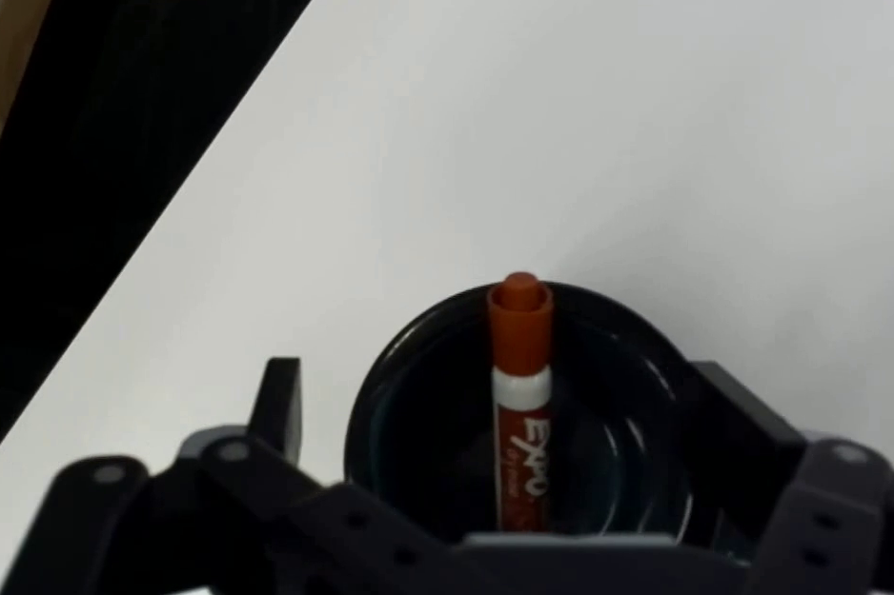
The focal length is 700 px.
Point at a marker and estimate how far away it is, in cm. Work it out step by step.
Location: (519, 298)
Edges: (494, 402), (549, 402)
Apparent span = 549 − 494 = 55 px
Real span ≈ 1.6 cm
Depth = focal length × real span / apparent span = 700 × 1.6 / 55 = 20.4 cm
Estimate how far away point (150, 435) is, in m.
0.311
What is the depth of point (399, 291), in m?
0.308
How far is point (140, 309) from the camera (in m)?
0.329
